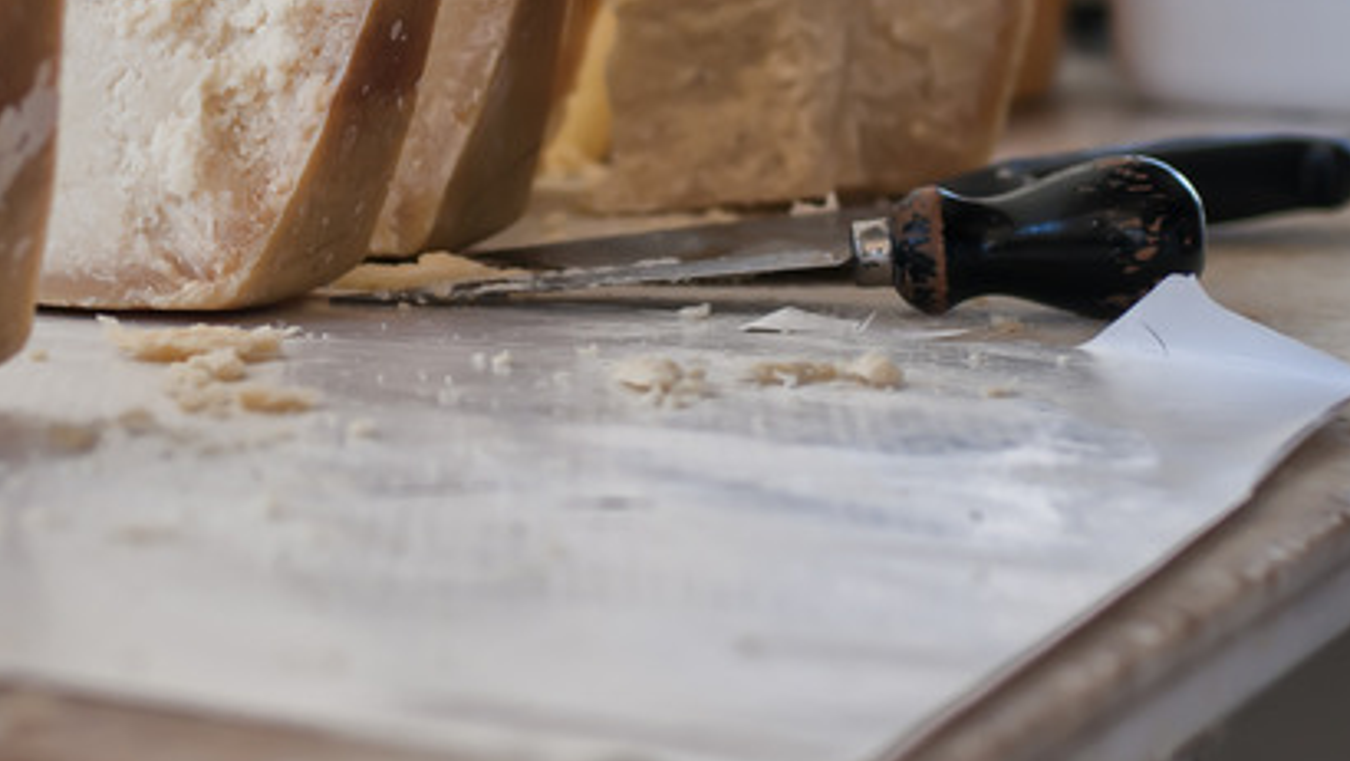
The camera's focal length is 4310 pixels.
Not the length, the width: how wide is the knife at [900, 248]? The knife at [900, 248] is roughly 0.027 metres across.
how big is the cheese crumb at [195, 344] lengthwise Based on the photo, the length of the cheese crumb at [195, 344] is estimated at 0.045 metres.
